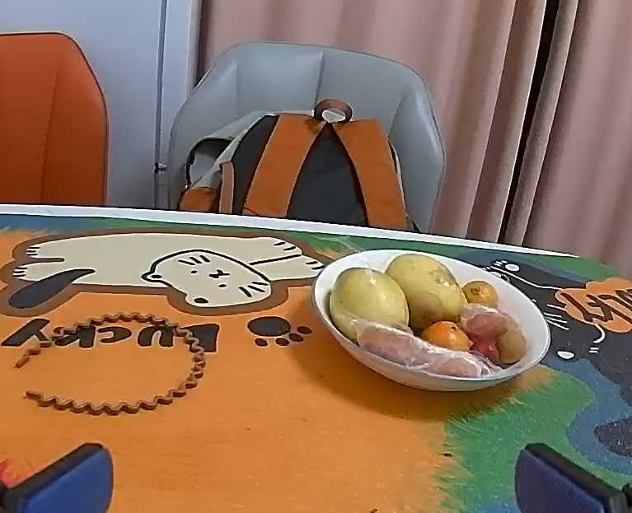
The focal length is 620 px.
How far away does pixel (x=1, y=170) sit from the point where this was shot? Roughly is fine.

I'd estimate 109cm.

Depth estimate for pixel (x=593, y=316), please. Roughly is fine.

The depth is 62cm.

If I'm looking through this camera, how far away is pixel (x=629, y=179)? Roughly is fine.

190cm.

